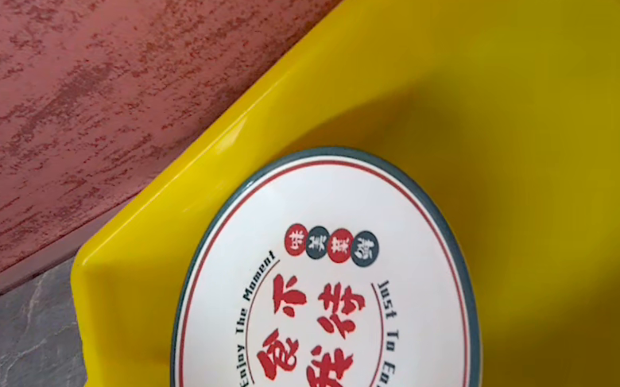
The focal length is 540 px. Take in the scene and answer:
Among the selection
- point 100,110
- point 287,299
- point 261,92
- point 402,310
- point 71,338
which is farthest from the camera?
point 71,338

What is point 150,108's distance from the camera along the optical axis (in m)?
0.390

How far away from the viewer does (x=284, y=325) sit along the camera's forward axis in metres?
0.315

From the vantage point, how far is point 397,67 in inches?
12.64

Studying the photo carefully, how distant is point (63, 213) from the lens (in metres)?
0.502

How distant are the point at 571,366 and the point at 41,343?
1.434ft

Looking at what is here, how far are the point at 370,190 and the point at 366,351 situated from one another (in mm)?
77

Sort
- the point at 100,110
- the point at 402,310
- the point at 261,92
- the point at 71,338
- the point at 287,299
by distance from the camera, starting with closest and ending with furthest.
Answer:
the point at 402,310, the point at 261,92, the point at 287,299, the point at 100,110, the point at 71,338

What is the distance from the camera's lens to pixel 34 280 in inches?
20.45

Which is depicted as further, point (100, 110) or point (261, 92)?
point (100, 110)

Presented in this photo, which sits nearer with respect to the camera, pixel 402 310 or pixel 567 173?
pixel 402 310

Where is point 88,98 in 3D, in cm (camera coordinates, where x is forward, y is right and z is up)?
(36.4, -15.7, 6.3)

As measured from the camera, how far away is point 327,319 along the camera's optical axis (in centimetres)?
29.7

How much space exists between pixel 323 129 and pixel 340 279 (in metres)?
0.089

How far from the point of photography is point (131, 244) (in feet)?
1.113

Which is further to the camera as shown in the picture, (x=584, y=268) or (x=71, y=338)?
(x=71, y=338)

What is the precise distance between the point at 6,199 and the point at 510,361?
41.6 cm

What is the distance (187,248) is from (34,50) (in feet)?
0.501

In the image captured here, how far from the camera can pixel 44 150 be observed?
404 mm

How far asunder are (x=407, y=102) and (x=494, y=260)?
10.6 centimetres

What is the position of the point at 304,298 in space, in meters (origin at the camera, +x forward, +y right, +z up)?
(0.311, -0.005, -0.055)

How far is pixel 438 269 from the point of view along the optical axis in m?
0.253

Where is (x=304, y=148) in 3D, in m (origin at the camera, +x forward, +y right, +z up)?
(0.339, -0.005, 0.027)
